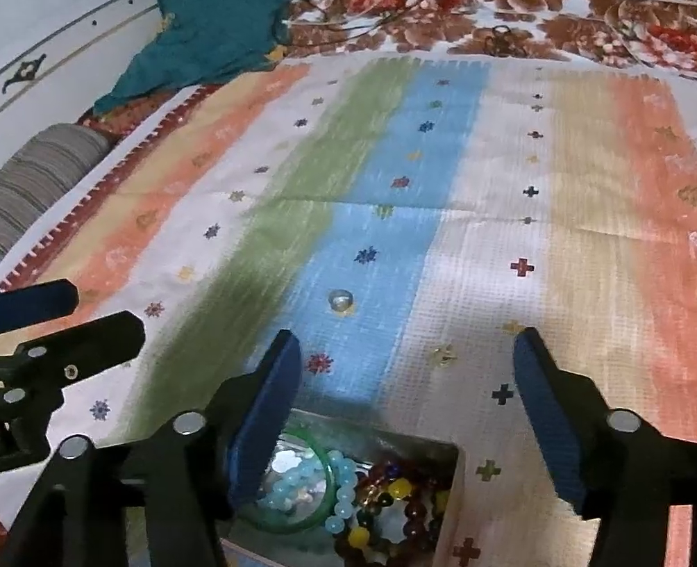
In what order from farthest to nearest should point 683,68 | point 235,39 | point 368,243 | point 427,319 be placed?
1. point 235,39
2. point 683,68
3. point 368,243
4. point 427,319

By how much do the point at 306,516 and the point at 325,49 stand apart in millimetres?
824

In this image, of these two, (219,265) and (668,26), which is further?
(668,26)

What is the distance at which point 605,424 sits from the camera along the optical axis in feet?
0.24

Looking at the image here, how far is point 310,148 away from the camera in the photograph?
1.768ft

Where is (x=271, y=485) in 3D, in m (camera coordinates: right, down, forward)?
(-0.057, 0.139, 0.270)

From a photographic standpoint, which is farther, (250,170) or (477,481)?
(250,170)

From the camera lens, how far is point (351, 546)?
226mm

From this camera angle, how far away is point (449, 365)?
30.5 cm

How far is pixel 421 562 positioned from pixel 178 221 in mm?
446

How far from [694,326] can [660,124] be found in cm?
33.3

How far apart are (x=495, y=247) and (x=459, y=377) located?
128mm

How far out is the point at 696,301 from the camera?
0.894ft

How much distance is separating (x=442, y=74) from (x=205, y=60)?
0.53m

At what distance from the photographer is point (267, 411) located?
9.7cm

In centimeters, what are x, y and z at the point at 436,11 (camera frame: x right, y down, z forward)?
(17.5, -59.0, 78.1)

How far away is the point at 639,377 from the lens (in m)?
0.25

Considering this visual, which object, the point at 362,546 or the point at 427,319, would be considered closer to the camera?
the point at 362,546

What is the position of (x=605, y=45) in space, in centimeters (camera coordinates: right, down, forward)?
(45.5, -42.7, 58.2)

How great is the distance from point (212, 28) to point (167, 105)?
8.77 inches

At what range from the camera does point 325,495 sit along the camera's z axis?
0.832 feet

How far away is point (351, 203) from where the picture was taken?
446 millimetres

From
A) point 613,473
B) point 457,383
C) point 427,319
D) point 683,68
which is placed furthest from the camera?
point 683,68
